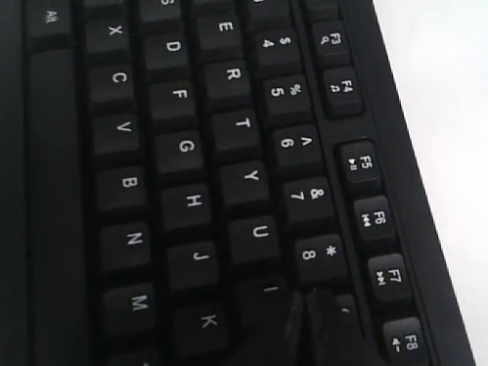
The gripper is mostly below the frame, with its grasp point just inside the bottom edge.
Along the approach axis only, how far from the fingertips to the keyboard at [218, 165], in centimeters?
about 5.2cm
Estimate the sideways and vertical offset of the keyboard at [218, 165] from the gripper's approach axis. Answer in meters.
left: 0.027m; up: 0.034m
